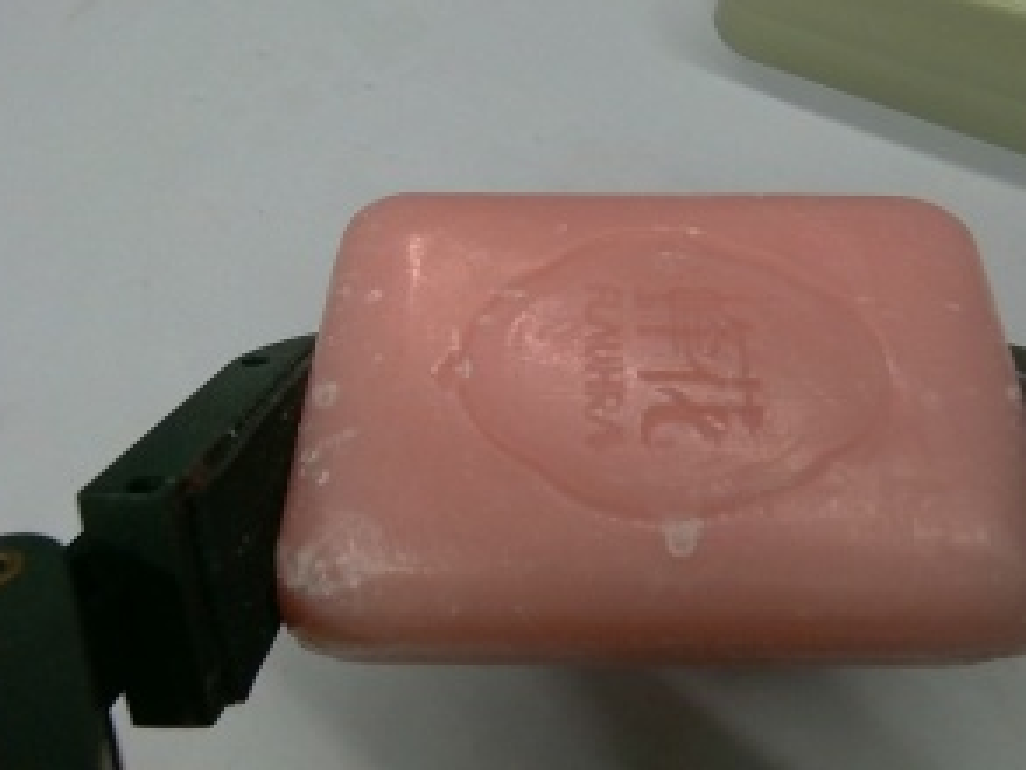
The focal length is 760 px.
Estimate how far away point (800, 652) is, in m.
0.067
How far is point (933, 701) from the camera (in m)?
0.121
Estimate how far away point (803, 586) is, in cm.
6.6
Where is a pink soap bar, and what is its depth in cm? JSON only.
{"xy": [667, 439], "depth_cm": 7.2}
